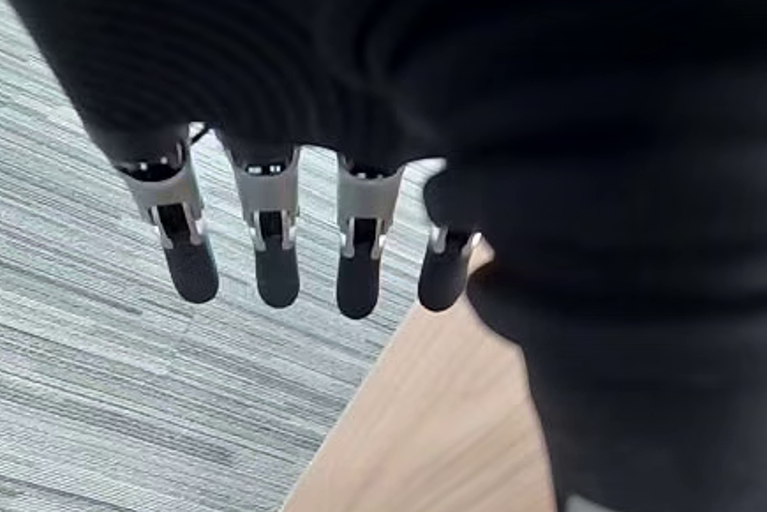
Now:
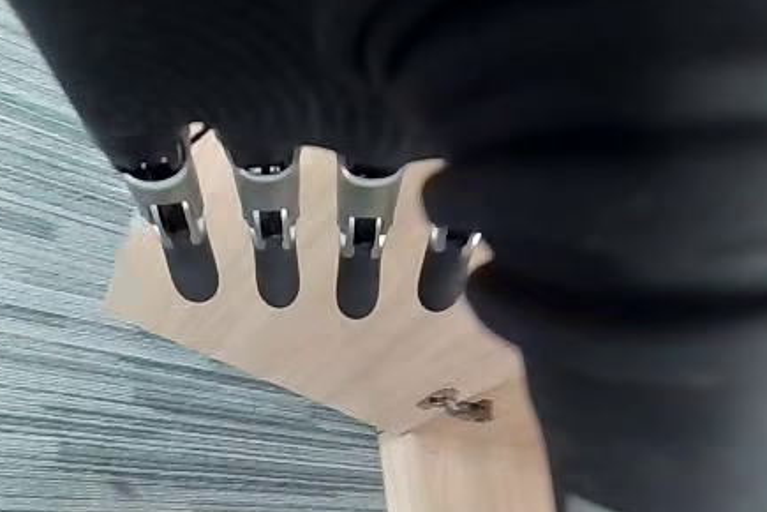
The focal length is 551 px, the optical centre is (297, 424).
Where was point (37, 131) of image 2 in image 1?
[232, 376]
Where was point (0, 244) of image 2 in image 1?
[185, 469]
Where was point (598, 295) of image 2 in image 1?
on the gripper
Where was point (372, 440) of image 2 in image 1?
out of view
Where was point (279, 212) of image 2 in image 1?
on the gripper
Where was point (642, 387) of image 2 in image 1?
on the gripper
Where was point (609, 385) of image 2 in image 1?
on the gripper
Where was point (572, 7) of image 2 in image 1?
on the gripper
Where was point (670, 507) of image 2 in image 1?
on the gripper
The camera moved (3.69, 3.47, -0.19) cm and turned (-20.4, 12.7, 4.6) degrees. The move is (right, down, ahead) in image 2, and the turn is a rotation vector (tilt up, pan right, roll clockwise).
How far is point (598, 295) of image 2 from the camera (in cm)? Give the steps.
In image 1: it moves with the camera, so can't triangulate
Depth by eye ≈ 5.3 cm
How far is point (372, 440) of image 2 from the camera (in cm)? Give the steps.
In image 1: out of view, so can't triangulate
Depth by eye ≈ 70.4 cm
